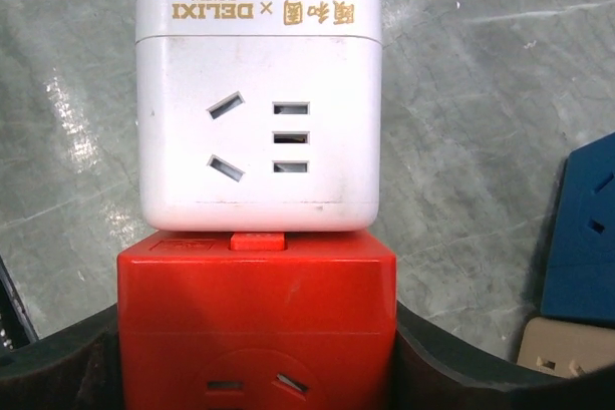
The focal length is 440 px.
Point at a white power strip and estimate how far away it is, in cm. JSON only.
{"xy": [258, 62], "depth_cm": 9.3}
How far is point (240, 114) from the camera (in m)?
0.095
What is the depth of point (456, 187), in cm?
15.5
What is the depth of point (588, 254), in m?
0.128
